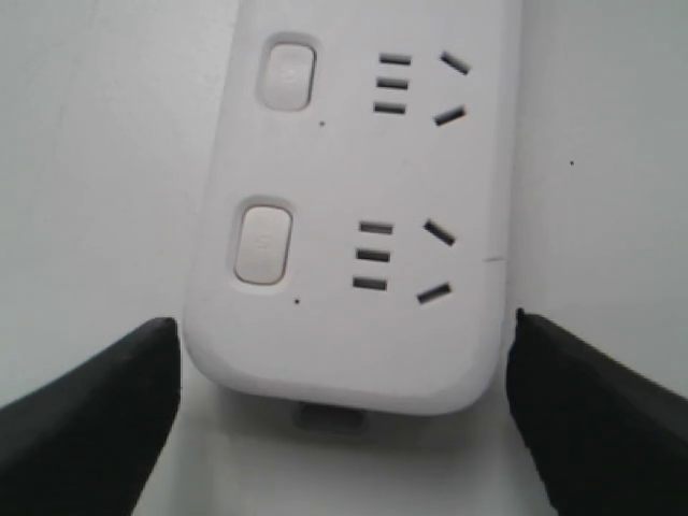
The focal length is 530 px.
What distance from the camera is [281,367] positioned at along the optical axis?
107 mm

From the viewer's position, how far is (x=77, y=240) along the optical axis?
6.01 inches

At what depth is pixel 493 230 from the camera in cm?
11.2

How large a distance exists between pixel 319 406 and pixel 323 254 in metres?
0.047

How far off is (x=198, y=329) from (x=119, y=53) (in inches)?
4.06

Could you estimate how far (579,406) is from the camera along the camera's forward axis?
0.302ft

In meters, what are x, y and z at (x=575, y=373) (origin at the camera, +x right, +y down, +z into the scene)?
(0.041, 0.024, 0.093)

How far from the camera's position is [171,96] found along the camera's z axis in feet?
0.534

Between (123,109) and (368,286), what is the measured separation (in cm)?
10.2

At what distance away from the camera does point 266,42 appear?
12.4 cm

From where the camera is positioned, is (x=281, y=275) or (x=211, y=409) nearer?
(x=281, y=275)

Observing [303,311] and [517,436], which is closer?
[303,311]

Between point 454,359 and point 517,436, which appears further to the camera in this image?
point 517,436

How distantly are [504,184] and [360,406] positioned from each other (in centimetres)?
5.6

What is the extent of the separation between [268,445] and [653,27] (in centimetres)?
16.7

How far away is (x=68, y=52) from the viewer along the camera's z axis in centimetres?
16.8

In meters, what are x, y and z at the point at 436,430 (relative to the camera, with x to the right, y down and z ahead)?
(0.024, 0.050, 0.136)

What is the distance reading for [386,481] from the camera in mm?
134

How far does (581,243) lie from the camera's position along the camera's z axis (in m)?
0.150

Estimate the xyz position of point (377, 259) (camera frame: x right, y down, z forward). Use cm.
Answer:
(0.8, 0.5, 11.1)

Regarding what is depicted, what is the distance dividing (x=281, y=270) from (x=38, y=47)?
0.121m
